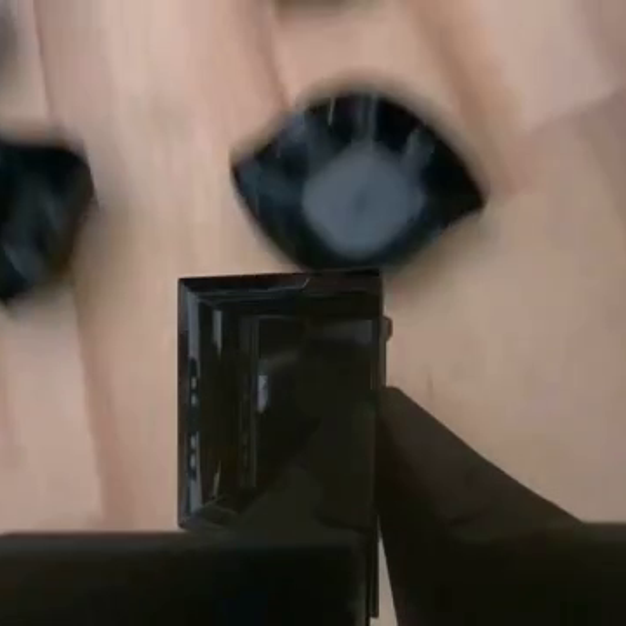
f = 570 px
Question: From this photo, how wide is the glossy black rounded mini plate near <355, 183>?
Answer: 79 mm.

